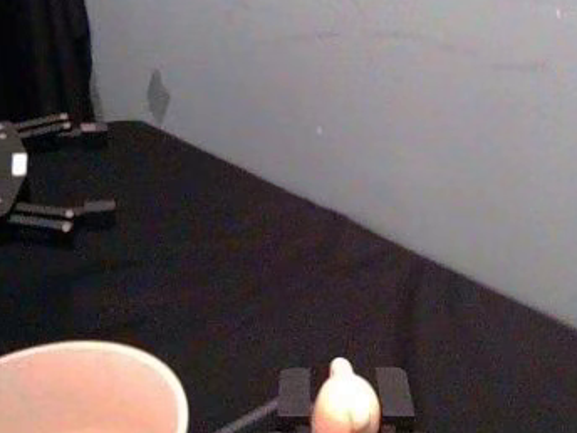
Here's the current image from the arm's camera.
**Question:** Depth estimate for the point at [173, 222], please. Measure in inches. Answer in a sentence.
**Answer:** The distance from the camera to the point at [173, 222] is 25.4 inches.

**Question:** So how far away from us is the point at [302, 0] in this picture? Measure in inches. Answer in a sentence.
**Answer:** Seen from the camera, the point at [302, 0] lies at a depth of 23.2 inches.

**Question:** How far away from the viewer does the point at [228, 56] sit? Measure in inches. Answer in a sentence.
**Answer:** As far as I can tell, the point at [228, 56] is 28.3 inches from the camera.

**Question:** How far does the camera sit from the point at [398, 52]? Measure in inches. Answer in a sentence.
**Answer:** The point at [398, 52] has a depth from the camera of 20.3 inches.

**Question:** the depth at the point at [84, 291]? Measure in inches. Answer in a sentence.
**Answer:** The point at [84, 291] has a depth from the camera of 21.2 inches.

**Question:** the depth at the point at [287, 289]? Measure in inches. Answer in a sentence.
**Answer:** From the lens, the point at [287, 289] is about 20.6 inches away.

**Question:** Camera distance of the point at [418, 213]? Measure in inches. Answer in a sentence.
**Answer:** From where the picture was taken, the point at [418, 213] is about 22.0 inches away.

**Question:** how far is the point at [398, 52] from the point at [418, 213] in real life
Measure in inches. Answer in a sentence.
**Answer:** The segment joining the point at [418, 213] and the point at [398, 52] has a length of 5.4 inches.

